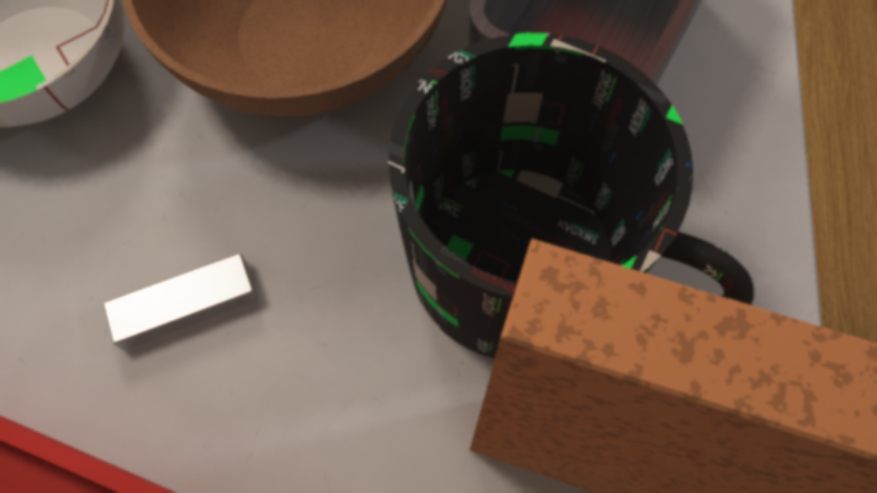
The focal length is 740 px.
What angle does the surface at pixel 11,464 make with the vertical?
~90 degrees.
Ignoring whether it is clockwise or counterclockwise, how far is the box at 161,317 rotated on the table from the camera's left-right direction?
~22 degrees.
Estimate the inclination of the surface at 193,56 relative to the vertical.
~42 degrees.
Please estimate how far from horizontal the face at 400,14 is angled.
~41 degrees.
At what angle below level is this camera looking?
~68 degrees.
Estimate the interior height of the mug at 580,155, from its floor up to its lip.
~87 mm.
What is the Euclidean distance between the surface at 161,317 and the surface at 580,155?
~188 mm.
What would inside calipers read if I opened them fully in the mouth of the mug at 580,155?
~90 mm.
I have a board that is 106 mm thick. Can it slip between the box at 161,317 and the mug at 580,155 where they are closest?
No.
